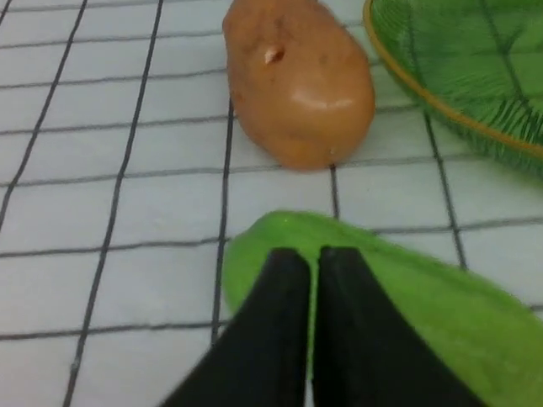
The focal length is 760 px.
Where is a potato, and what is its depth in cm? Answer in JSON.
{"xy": [303, 94], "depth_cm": 30.5}
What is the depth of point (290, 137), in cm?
31.6
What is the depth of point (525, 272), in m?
0.294
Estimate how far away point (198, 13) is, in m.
0.455
